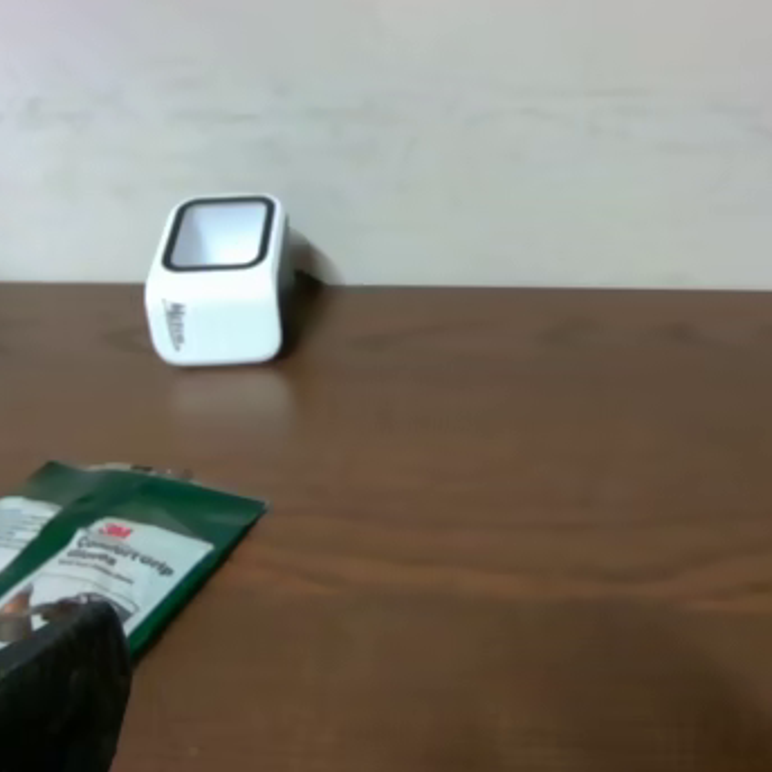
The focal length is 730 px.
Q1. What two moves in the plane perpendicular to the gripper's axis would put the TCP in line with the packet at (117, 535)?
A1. To line the gripper up with the packet at (117, 535) in its own frame, it should move 16.8 cm to the left and 12.5 cm down.

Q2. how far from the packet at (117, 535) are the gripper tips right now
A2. The gap between the jaw tips and the packet at (117, 535) is about 29.0 cm.

